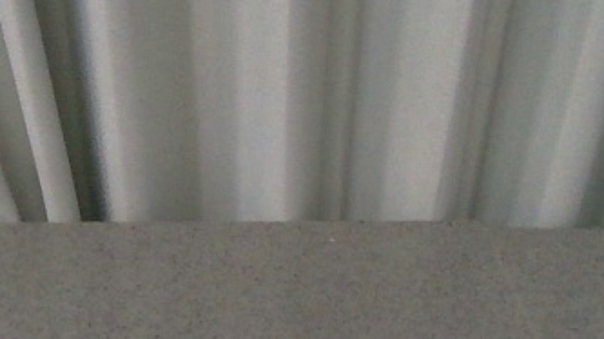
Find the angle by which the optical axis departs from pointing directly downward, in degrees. 61
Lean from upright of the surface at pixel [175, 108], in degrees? 1
